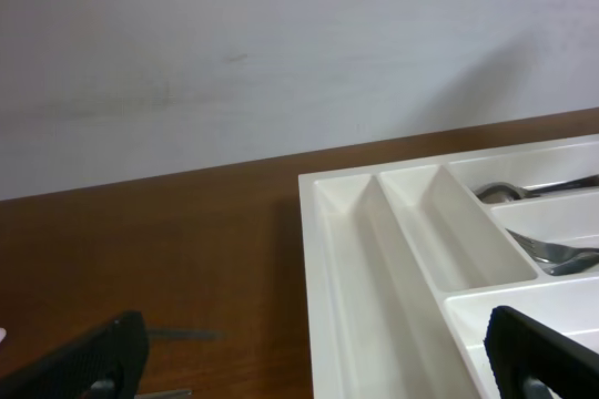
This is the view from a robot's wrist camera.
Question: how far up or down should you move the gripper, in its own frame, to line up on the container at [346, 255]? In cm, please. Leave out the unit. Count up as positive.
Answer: -14.4

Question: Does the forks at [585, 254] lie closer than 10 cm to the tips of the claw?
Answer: no

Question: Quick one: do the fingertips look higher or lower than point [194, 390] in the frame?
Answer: higher

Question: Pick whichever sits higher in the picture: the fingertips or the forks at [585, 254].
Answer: the forks at [585, 254]

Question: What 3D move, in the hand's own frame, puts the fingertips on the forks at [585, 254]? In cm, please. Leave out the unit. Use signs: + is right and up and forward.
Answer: 24.7, -11.9, 20.5

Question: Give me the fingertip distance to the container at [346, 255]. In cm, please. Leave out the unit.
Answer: 28.2

